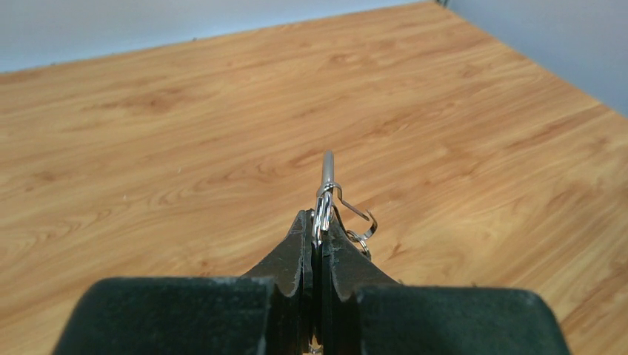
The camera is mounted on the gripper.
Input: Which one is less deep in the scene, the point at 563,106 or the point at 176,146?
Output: The point at 176,146
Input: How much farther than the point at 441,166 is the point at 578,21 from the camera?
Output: 17.1 cm
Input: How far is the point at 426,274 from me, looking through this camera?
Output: 32.3 cm
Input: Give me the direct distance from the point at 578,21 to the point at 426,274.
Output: 60.6 cm
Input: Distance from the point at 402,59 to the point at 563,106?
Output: 28.1 cm
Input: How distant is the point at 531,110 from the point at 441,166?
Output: 23.2 cm
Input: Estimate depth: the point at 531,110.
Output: 51.9 cm
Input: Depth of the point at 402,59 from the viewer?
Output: 58.6 cm
